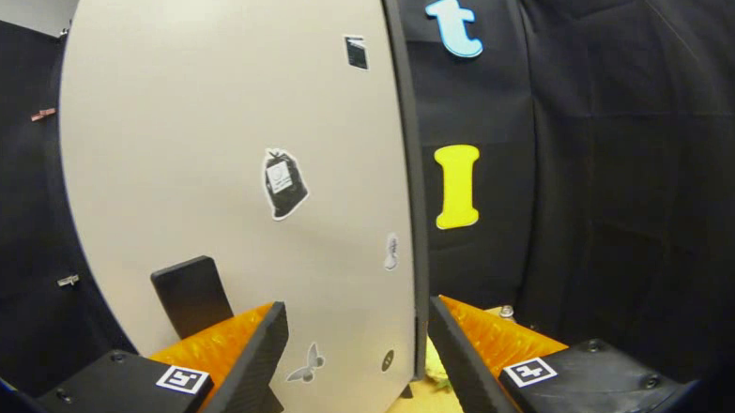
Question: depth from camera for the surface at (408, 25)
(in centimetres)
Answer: around 80.3 centimetres

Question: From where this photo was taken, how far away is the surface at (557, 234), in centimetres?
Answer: around 88.2 centimetres

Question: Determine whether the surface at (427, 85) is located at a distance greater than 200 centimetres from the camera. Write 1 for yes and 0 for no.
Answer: 0

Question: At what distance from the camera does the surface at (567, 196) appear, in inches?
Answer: around 32.6 inches

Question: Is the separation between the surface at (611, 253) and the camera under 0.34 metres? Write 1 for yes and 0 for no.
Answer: 0

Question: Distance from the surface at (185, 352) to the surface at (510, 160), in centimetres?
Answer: around 101.3 centimetres

